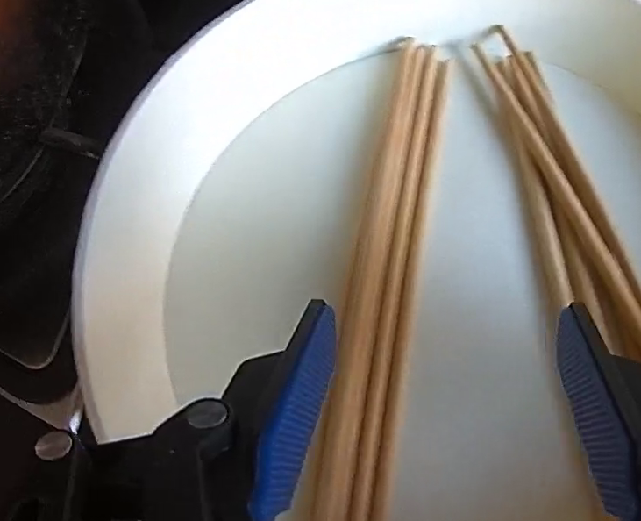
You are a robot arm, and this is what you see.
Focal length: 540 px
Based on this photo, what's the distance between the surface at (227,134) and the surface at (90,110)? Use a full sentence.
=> A straight line from the surface at (227,134) to the surface at (90,110) would be 6.9cm long.
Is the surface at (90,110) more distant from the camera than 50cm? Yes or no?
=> no
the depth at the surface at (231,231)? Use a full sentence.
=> The surface at (231,231) appears at a camera distance of 23.0cm.
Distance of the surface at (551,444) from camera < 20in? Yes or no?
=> yes
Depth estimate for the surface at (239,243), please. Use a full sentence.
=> The surface at (239,243) lies at roughly 22.8cm from the camera.
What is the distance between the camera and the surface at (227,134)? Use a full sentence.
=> The depth of the surface at (227,134) is 24.3cm.
